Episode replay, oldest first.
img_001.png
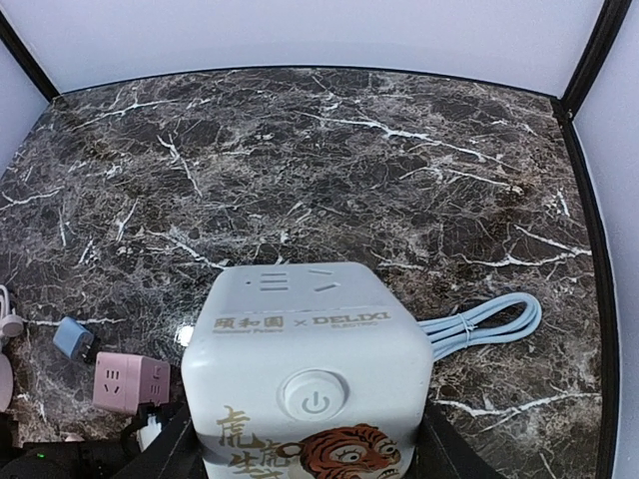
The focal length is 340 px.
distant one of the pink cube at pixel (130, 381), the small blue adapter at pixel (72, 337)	small blue adapter
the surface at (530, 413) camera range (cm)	26.8
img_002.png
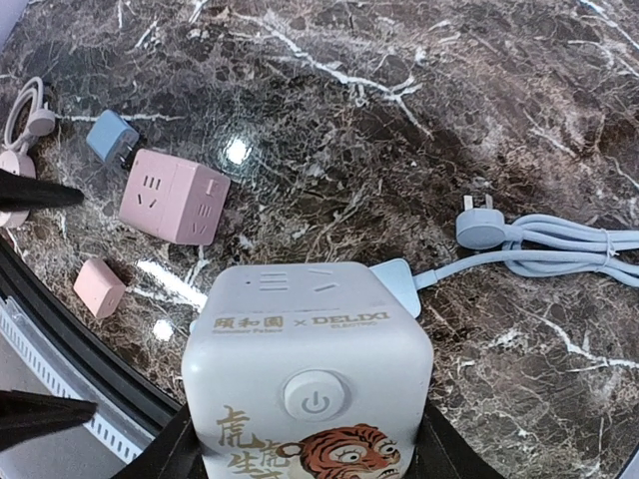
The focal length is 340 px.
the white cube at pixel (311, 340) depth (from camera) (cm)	6.8
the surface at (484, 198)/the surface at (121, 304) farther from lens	surface at (121, 304)
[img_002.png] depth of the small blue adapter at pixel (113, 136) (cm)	27.7
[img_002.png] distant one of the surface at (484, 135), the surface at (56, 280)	surface at (56, 280)
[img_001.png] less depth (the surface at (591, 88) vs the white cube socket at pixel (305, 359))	white cube socket at pixel (305, 359)
